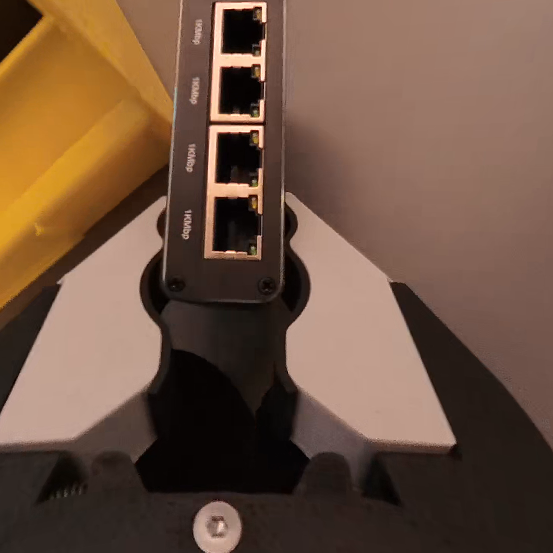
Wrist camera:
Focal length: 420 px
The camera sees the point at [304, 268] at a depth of 10.0 cm.
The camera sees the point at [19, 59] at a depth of 22.4 cm.
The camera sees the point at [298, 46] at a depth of 16.5 cm.
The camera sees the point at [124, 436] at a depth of 7.0 cm.
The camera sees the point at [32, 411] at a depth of 6.6 cm.
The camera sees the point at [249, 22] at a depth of 10.4 cm.
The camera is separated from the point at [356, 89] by 15.6 cm.
